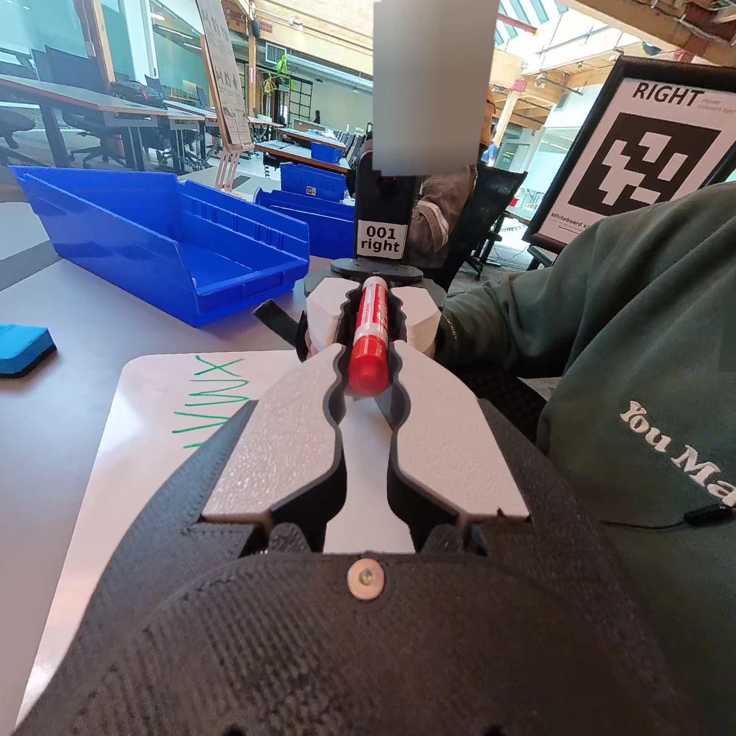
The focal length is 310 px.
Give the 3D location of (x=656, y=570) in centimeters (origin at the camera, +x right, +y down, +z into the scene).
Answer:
(18.4, 12.9, 19.7)

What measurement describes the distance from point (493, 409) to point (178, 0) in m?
8.164

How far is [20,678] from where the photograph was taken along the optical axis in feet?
0.441

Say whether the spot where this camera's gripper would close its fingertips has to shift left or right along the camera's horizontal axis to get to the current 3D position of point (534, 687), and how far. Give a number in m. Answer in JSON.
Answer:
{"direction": "right", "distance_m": 0.022}

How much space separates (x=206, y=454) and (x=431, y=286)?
18.9cm

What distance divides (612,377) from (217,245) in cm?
58.9

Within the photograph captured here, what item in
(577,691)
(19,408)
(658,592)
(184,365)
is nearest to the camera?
(577,691)

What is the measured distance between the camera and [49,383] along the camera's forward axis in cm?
25.9

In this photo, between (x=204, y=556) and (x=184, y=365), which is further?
(x=184, y=365)

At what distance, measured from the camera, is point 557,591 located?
5.2cm

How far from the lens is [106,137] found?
10.170 ft

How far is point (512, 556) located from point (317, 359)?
0.082m

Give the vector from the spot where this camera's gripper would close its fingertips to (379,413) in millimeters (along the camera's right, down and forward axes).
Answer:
(12, 55, 173)

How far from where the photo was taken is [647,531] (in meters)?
0.206

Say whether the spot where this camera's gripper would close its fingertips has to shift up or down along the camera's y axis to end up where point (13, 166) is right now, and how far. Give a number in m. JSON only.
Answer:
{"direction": "up", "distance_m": 0.228}

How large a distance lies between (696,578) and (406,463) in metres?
0.231

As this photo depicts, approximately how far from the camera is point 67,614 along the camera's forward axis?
6.02 inches

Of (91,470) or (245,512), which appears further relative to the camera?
(91,470)

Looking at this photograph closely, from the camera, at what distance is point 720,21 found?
3.662 metres

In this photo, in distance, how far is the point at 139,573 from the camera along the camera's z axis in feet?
0.177

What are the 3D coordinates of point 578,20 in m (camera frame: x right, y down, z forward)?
(3.029, -5.006, 4.448)

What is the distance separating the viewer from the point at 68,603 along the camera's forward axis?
0.513ft

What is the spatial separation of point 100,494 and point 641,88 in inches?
35.71

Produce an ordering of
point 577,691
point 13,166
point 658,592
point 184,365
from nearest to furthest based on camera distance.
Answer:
point 577,691
point 658,592
point 184,365
point 13,166

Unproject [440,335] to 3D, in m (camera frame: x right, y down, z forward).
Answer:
(0.085, -0.038, 0.363)

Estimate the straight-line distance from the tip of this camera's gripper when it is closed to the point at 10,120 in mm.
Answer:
4325

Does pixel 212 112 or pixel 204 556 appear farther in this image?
pixel 212 112
